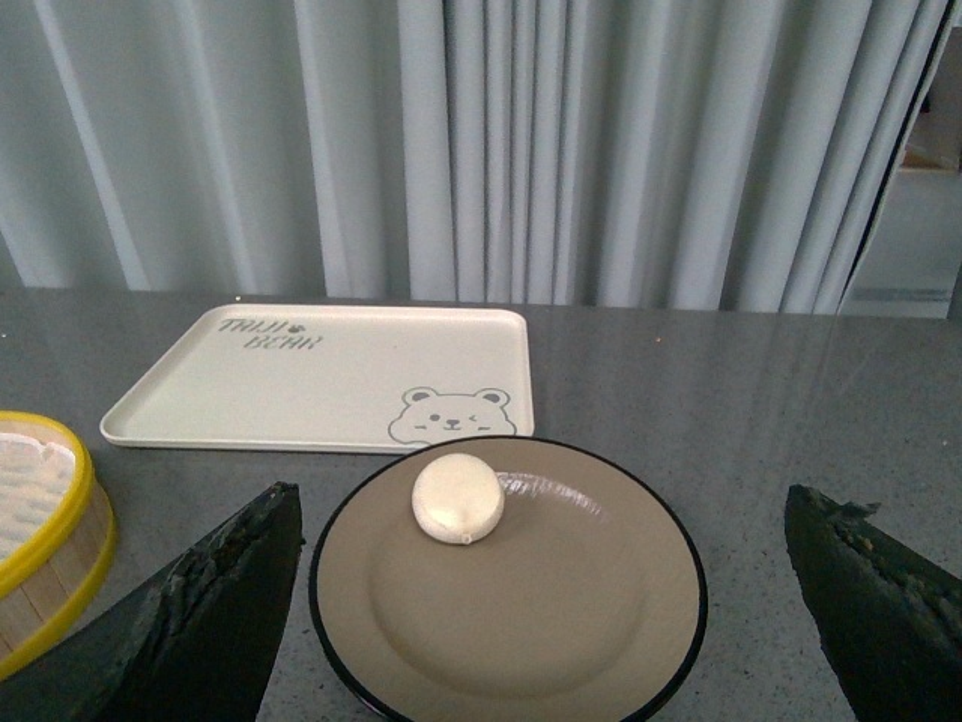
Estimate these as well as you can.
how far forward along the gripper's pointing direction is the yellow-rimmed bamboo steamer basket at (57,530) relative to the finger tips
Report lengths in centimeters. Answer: 17.1cm.
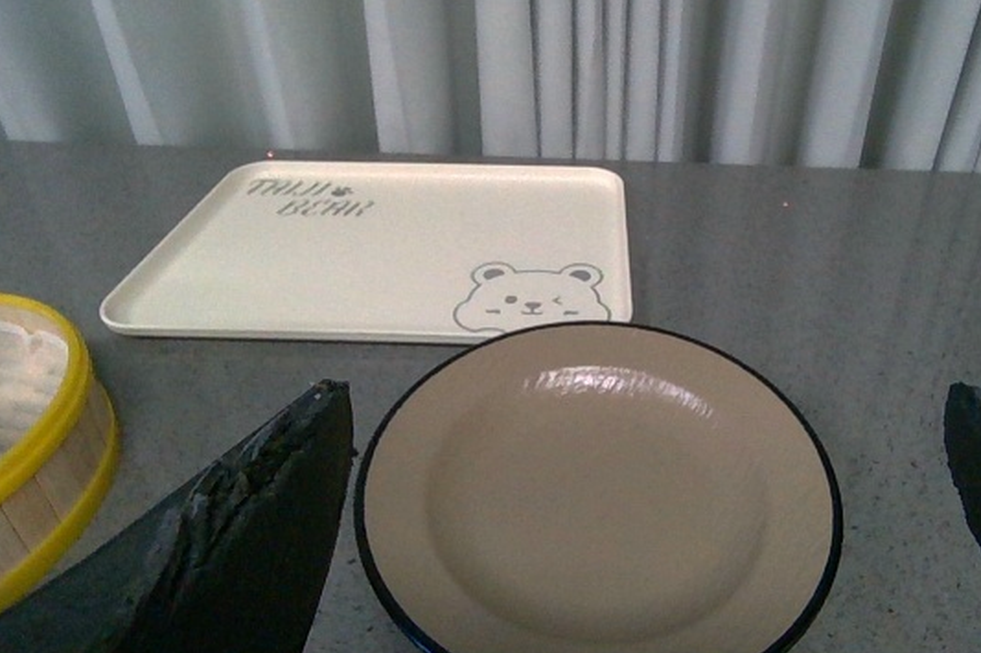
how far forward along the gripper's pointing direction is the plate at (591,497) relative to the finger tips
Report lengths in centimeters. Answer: 17.8cm.
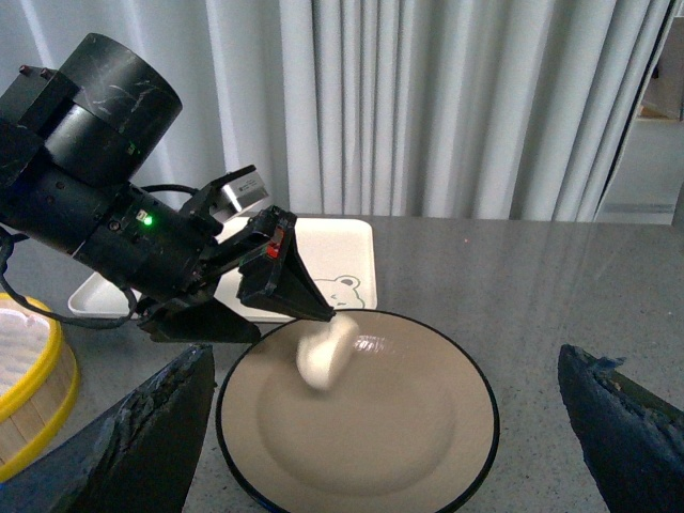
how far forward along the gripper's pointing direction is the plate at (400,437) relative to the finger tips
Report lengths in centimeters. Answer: 15.0cm.
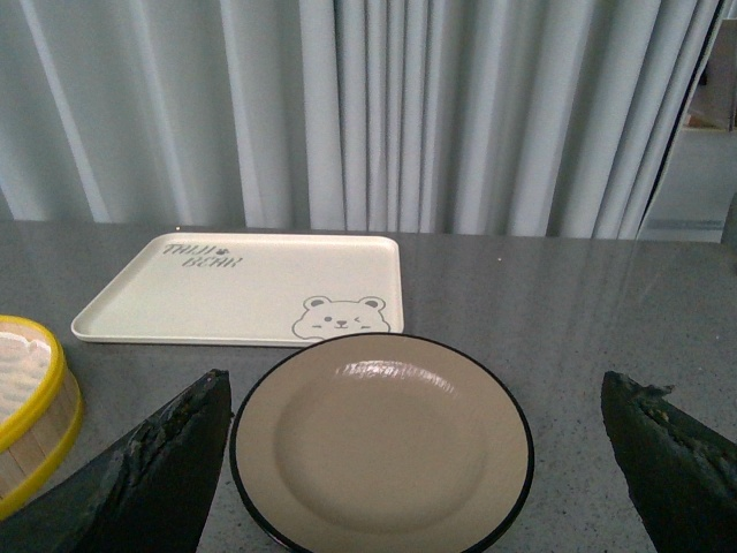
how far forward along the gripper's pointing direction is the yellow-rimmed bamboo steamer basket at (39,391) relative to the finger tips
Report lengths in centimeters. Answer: 18.3cm.
